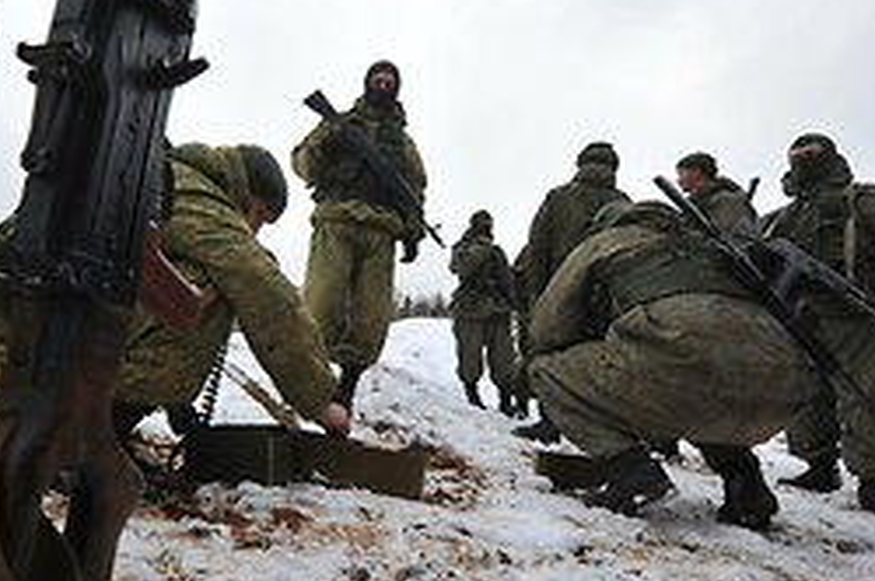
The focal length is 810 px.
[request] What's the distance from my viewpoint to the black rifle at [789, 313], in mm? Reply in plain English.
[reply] The distance between the lens and the black rifle at [789, 313] is 2147 millimetres.
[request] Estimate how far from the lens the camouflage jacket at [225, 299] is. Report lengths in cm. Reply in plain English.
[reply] The camouflage jacket at [225, 299] is at a depth of 177.9 centimetres.
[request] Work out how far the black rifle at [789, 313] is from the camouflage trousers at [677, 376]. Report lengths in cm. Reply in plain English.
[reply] Taking depth into account, the black rifle at [789, 313] and the camouflage trousers at [677, 376] are 38.8 centimetres apart.
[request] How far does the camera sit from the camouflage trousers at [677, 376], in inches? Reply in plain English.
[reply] The camouflage trousers at [677, 376] lies at roughly 80.3 inches from the camera.
